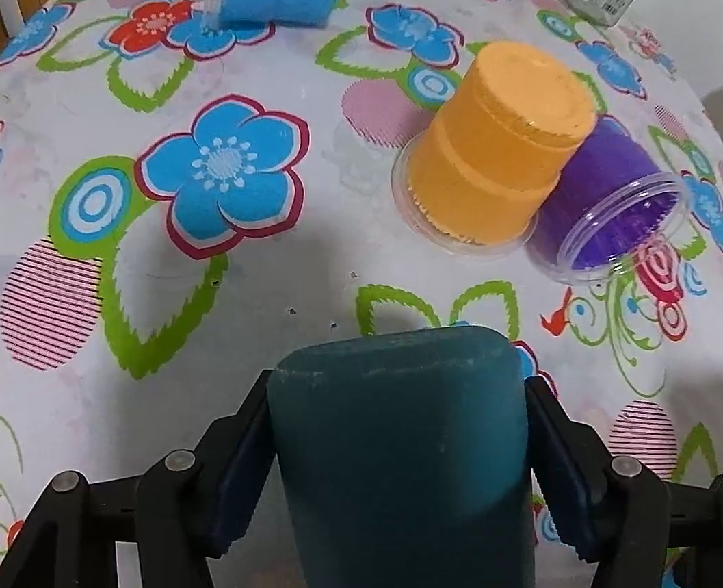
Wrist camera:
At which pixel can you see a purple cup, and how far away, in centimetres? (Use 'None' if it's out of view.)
[611, 201], 14.7 centimetres
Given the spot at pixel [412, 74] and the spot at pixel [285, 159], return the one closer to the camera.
spot at pixel [285, 159]
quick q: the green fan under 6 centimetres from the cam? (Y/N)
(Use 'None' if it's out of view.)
None
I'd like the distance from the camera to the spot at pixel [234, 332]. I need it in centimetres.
16.1
